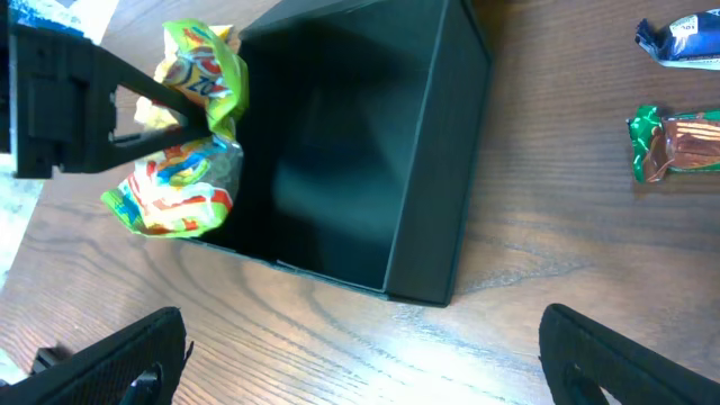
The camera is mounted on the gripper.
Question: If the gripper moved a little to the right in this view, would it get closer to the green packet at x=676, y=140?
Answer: yes

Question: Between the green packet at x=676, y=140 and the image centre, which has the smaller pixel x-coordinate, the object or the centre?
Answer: the centre

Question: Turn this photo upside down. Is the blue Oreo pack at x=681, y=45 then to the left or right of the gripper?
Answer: left

